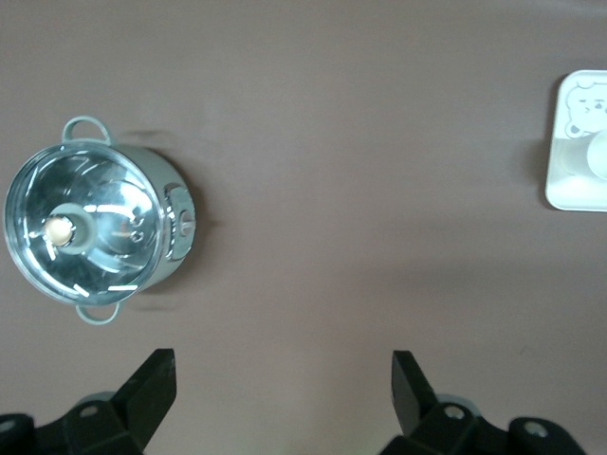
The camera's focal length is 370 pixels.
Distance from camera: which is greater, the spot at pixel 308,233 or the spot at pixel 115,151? The spot at pixel 308,233
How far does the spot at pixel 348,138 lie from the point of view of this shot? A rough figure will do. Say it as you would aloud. Sixty-two centimetres
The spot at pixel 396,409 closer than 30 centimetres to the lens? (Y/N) Y
